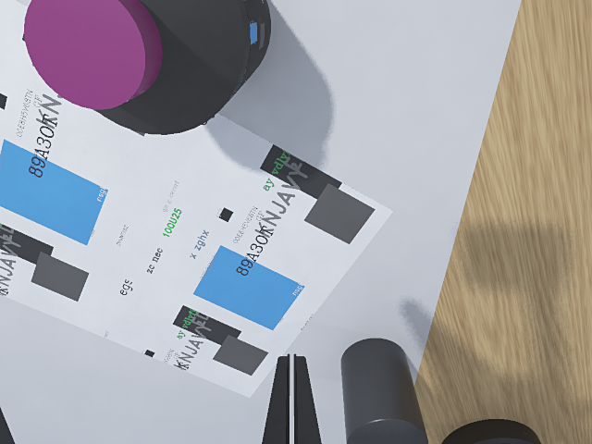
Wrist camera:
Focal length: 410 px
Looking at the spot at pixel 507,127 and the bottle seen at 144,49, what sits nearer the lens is the bottle seen at 144,49.
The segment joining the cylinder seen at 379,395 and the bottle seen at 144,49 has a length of 9.9 inches.
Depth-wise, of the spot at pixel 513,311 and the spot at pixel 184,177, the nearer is the spot at pixel 184,177.
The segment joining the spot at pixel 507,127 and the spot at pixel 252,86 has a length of 5.9 inches.
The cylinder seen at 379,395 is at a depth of 10.8 inches.
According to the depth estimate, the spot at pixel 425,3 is 8.5 inches from the camera.
